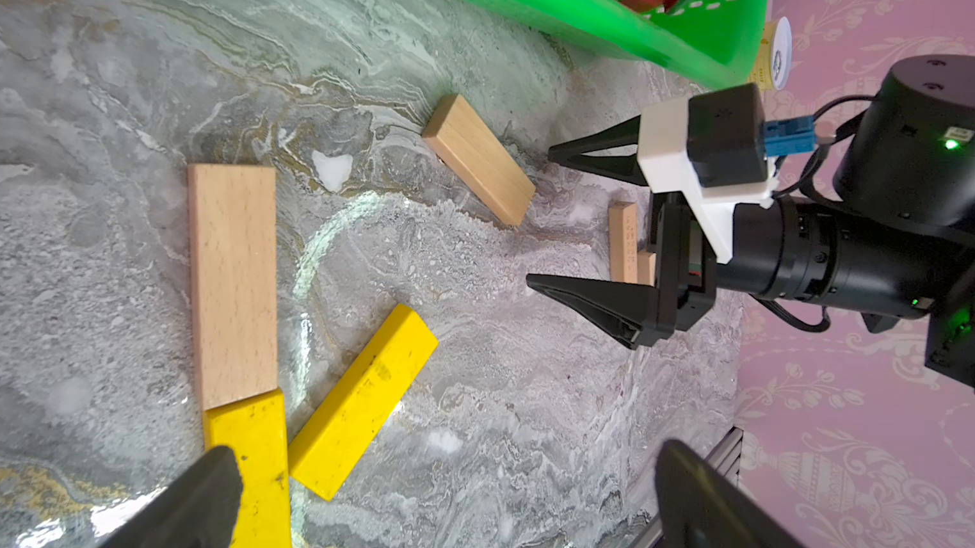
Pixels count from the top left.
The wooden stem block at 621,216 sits 0.325 meters from the gripper's fingertips.
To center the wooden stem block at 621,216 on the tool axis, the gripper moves 0.153 meters to the right and 0.081 meters down.
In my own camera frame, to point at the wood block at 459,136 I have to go up.
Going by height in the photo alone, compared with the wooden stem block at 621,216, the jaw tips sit lower.
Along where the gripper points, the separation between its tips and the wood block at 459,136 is 0.173 meters.
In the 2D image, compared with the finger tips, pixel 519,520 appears lower.
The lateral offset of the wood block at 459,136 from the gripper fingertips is 0.007 meters to the right.
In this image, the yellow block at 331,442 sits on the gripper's left.
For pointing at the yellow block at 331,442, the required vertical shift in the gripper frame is down.
